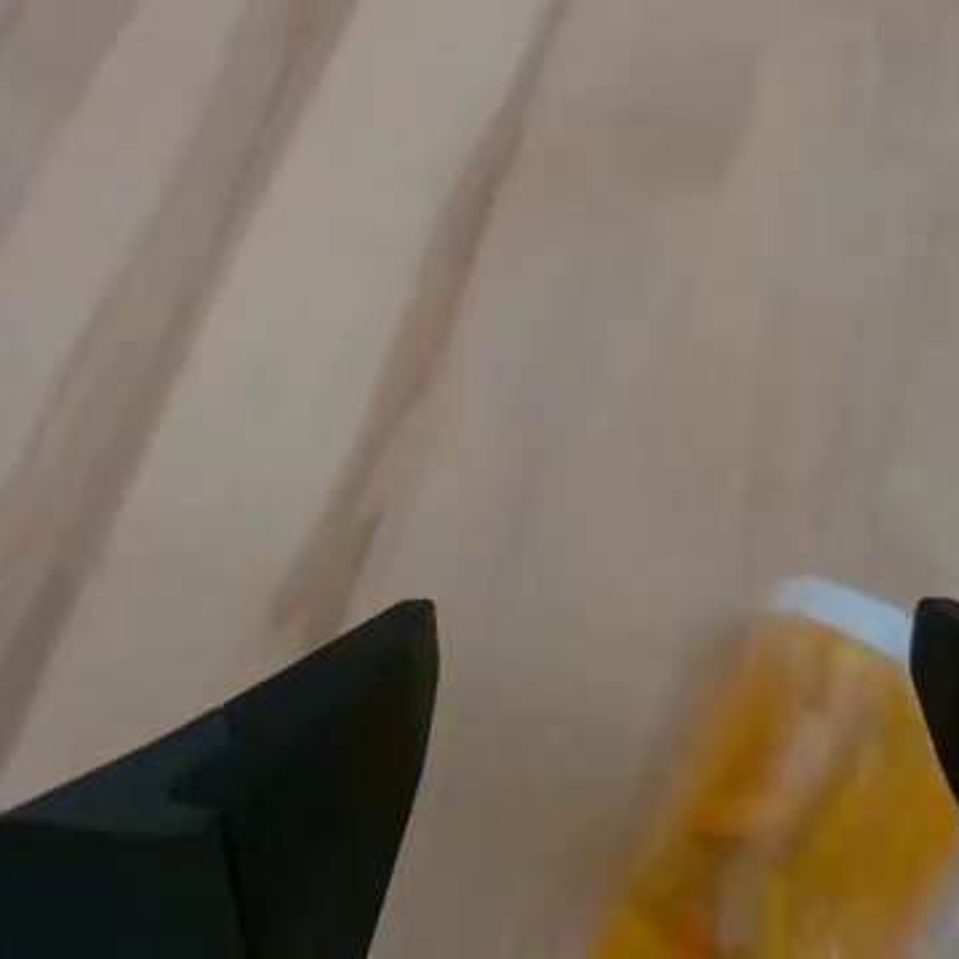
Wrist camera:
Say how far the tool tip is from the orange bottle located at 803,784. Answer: 6.3 cm
